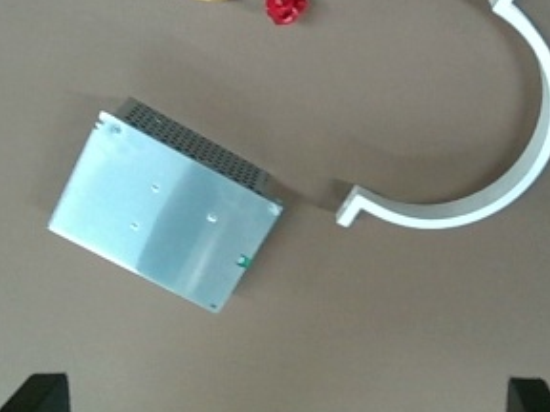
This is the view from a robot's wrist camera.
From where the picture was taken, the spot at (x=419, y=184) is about 0.505 metres away.
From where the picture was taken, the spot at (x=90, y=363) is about 0.609 metres away.
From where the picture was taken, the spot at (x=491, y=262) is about 0.526 metres away.
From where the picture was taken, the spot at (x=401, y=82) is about 0.475 metres away.
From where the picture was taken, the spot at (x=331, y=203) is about 0.521 metres away.
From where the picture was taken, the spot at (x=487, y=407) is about 0.582 metres away.
